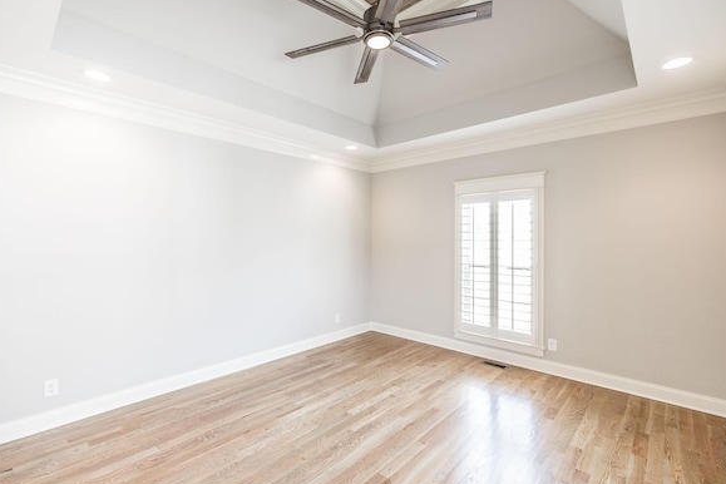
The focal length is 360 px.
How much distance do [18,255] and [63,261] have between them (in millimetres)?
271

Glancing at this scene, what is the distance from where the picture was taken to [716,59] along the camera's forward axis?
2.51m

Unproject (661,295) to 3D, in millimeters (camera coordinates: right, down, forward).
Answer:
(2705, 480, 3324)

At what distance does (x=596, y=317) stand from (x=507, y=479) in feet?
7.10

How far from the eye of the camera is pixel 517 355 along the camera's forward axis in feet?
13.7

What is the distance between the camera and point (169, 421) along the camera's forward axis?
288 cm

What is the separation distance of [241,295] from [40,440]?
6.34ft

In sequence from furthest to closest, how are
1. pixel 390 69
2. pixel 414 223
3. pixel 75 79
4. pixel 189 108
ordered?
pixel 414 223
pixel 390 69
pixel 189 108
pixel 75 79

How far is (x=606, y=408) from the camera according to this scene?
318 cm

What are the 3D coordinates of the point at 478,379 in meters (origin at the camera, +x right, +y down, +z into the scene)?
(1.20, 1.43, 3.79)

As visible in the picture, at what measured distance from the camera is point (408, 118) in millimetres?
4522

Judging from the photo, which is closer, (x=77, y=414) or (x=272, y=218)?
(x=77, y=414)

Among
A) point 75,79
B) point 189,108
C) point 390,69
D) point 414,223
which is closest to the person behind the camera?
point 75,79

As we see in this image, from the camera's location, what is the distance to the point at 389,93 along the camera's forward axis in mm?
4345

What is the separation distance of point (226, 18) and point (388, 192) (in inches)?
125

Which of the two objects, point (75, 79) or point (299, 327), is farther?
point (299, 327)

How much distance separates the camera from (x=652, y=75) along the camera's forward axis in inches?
109

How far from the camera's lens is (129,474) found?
7.32 ft

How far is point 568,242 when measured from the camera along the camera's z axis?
3.82m

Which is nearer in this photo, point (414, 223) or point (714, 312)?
point (714, 312)

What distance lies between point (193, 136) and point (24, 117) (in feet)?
4.19

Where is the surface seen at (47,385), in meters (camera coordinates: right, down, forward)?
(-2.46, 1.12, 2.73)

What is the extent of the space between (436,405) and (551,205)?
2420 mm
